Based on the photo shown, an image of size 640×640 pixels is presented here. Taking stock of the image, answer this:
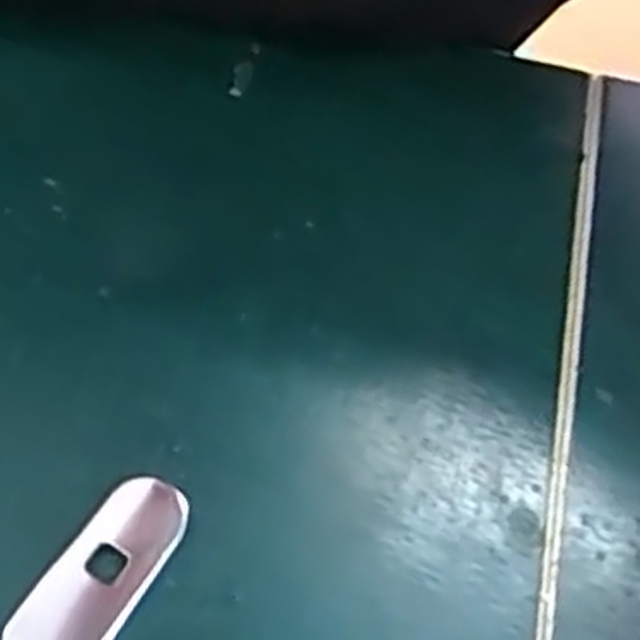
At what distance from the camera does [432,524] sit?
24.1cm

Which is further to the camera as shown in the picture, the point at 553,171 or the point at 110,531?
the point at 553,171

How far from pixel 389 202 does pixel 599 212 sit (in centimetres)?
5.6

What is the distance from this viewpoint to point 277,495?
23.9cm

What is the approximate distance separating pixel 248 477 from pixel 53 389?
0.051 m

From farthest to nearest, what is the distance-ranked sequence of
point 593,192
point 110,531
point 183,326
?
1. point 593,192
2. point 183,326
3. point 110,531

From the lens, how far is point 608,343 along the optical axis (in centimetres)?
26.7

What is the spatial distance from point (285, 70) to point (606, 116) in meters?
0.093

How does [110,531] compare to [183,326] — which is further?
[183,326]

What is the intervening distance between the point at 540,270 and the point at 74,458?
0.428 ft

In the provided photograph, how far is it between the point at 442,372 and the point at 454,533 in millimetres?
42

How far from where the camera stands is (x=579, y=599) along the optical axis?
23.2cm

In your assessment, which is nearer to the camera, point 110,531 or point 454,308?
point 110,531

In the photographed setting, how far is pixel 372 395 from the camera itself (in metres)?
0.256

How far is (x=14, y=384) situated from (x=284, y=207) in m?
0.087

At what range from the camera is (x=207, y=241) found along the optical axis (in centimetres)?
27.5

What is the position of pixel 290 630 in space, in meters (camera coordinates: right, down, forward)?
(-0.006, 0.067, 0.227)

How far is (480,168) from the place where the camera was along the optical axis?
0.989ft

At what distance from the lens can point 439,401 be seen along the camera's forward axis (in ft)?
0.844

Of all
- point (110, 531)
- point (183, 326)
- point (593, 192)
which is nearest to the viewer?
point (110, 531)

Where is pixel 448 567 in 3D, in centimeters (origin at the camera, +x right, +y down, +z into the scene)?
(2.8, 5.5, 23.7)

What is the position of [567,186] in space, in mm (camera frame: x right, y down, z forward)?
(68, -37, 296)

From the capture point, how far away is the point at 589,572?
0.774 feet
